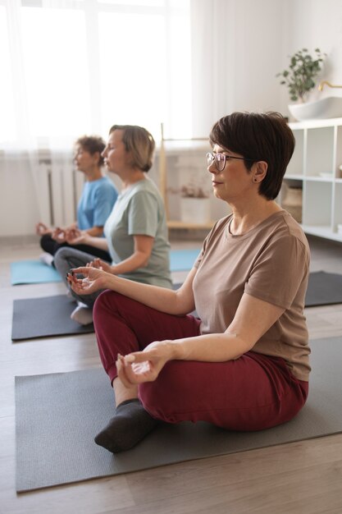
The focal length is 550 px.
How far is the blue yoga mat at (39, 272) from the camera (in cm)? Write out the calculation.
Edges: (10, 281), (61, 277)
Real size ≈ 35.3 cm
Size in the image = √((61 - 10)² + (281 - 277)²) = 51 px
Distance from the camera = focal length · real size / size in the image = 550 · 35.3 / 51 = 380.7 cm
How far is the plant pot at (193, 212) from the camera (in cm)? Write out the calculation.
Edges: (180, 210), (210, 210)
Real size ≈ 27.3 cm
Size in the image = 210 - 180 = 30 px
Distance from the camera = focal length · real size / size in the image = 550 · 27.3 / 30 = 500.5 cm
